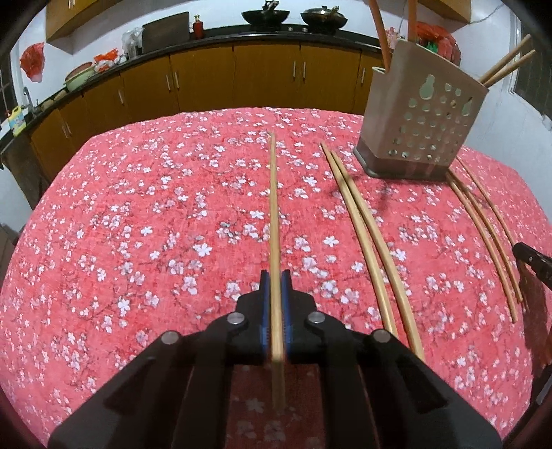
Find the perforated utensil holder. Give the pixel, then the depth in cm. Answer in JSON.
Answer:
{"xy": [424, 114], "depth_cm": 13.9}

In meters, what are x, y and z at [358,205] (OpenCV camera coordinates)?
(0.071, -0.017, 0.170)

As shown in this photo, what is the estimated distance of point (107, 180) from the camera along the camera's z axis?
0.195m

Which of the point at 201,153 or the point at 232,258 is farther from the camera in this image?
the point at 201,153

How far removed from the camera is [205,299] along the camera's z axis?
0.120 metres

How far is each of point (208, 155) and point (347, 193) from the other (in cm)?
14.9

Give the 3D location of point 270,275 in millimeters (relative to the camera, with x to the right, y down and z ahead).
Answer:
(-3, 29, 120)

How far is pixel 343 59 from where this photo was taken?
0.924m

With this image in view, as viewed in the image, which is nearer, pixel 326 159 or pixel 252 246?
pixel 252 246

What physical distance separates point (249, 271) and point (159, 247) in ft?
0.235

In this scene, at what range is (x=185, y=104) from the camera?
109.4 cm

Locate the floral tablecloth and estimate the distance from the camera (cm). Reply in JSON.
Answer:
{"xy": [138, 224], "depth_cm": 15.5}

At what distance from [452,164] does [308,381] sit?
353 mm

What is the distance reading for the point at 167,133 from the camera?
25.5 centimetres

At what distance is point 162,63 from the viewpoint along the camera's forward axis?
84.1cm

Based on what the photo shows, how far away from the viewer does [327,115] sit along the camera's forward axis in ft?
0.954

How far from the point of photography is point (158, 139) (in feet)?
0.810

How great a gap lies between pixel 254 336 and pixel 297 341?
16 mm

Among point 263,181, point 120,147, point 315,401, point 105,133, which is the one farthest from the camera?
point 105,133
